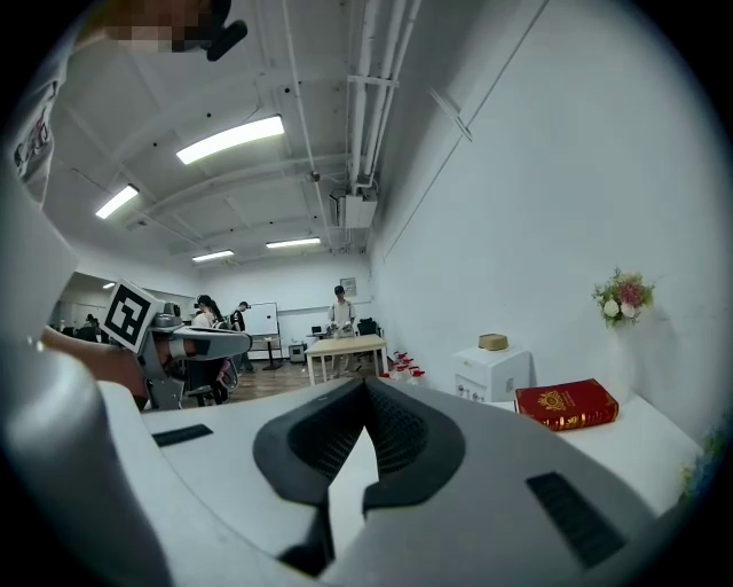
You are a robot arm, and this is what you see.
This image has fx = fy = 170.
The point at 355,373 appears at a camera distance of 328 cm.
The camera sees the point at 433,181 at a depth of 133 cm.
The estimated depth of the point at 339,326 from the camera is 311 cm.
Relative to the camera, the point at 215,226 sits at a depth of 336 cm.
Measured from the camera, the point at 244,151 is 187 cm away.
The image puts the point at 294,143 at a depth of 204 cm.
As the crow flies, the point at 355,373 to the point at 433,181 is 335 cm.
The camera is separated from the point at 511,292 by 76 cm.
